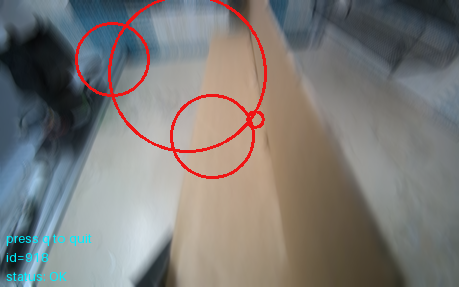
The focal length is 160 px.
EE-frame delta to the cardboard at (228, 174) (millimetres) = right by 2; up by 35; forward by 7
